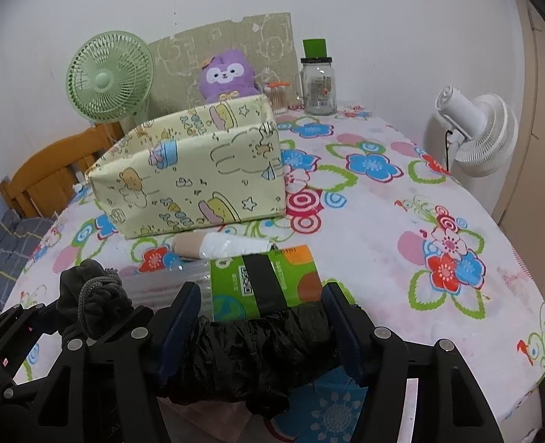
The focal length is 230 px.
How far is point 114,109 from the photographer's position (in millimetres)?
378

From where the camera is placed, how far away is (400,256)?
7.02 inches

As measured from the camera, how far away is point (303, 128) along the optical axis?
441 millimetres

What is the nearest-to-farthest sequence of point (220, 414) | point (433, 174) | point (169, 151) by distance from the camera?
point (220, 414)
point (169, 151)
point (433, 174)

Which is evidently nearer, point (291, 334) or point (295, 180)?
point (291, 334)

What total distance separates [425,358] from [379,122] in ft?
1.622

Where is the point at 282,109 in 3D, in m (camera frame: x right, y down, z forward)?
(0.027, -0.286, 0.552)

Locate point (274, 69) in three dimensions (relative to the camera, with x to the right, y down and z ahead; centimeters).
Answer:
(1.1, -41.5, 54.1)

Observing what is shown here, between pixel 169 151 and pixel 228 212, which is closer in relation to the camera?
pixel 169 151

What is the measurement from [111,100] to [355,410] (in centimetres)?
58.9

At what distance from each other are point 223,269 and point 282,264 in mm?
40

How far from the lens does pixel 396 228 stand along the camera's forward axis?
204 mm

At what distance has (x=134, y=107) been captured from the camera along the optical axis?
410 mm

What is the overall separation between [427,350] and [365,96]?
712 mm

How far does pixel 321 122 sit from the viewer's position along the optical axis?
18.05 inches

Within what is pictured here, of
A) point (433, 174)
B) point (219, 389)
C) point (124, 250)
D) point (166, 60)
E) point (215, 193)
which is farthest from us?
point (166, 60)

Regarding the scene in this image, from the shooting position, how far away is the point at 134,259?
8.51 inches

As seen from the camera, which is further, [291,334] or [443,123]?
[443,123]

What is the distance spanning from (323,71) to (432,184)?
347mm

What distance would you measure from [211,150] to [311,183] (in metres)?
0.138

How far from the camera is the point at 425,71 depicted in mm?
516

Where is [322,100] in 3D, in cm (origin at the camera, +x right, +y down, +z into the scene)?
(11.5, -27.4, 47.1)

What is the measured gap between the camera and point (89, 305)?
96mm
